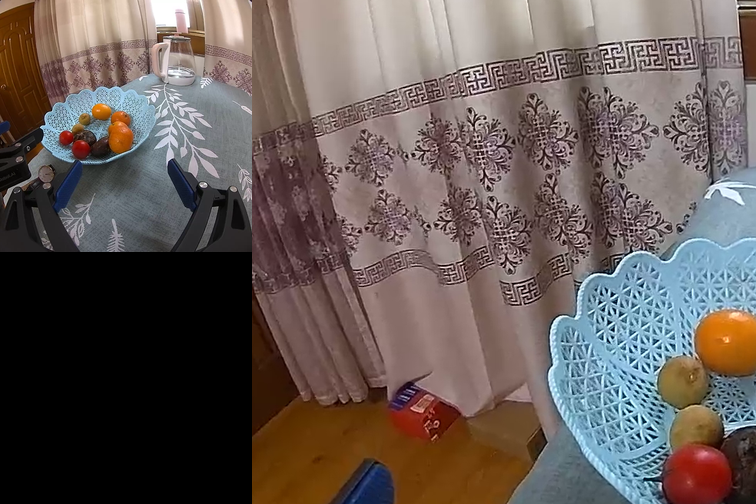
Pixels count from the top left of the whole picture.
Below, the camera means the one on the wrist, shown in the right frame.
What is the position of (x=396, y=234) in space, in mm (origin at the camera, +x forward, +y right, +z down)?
(1171, -269, -50)

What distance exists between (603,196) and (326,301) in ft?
3.057

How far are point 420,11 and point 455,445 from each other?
3.525 ft

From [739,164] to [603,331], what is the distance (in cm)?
55.1

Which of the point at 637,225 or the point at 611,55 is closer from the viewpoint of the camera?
the point at 611,55

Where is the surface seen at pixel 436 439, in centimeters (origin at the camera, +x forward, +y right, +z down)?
(125.9, -20.3, 52.1)

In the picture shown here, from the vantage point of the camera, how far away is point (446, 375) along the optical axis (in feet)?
4.127

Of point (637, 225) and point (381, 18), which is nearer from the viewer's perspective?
point (637, 225)

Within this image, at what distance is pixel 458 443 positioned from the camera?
122.2 cm

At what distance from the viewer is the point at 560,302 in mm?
923

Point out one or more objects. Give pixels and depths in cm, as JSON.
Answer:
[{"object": "light blue lattice basket", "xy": [637, 306], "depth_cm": 26.1}, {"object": "red box", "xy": [423, 412], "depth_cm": 125.9}]

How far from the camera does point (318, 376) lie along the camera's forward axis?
1454 mm

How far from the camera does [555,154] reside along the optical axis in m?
0.768

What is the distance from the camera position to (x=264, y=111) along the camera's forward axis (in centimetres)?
116.4

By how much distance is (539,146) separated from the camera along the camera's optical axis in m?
0.794

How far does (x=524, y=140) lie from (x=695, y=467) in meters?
0.710

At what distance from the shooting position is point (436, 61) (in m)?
0.912
